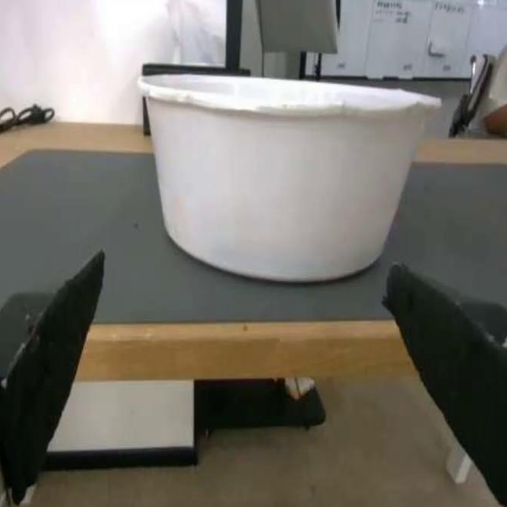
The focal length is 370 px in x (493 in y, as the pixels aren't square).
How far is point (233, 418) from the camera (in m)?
1.242
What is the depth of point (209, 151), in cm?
23.8
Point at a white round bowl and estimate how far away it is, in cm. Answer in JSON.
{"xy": [284, 175], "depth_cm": 23.7}
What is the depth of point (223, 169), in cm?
24.0
